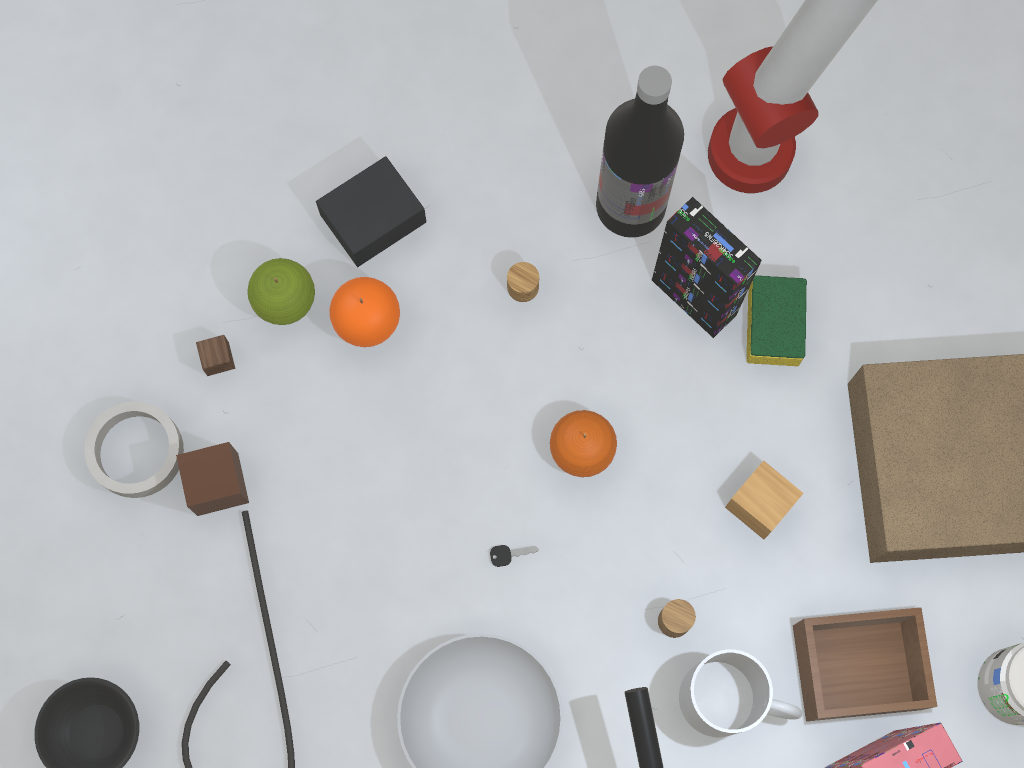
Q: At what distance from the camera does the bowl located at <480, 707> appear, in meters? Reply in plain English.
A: The bowl located at <480, 707> has a depth from the camera of 1.55 meters.
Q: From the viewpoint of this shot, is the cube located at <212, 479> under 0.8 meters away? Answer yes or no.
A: no
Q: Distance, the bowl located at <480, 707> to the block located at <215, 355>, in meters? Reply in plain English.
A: The segment joining the bowl located at <480, 707> and the block located at <215, 355> has a length of 0.45 meters.
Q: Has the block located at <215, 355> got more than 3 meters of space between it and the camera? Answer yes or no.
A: no
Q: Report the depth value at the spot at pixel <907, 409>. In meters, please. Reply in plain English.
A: The spot at pixel <907, 409> has a depth from the camera of 1.55 meters.
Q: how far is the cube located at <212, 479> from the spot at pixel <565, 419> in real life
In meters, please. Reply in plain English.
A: The estimated distance from the cube located at <212, 479> to the spot at pixel <565, 419> is 0.36 meters.
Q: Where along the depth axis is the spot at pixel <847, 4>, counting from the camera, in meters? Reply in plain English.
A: The distance from the camera to the spot at pixel <847, 4> is 1.37 meters.
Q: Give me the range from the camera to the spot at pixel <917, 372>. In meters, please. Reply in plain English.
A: The range from the camera to the spot at pixel <917, 372> is 1.56 meters.
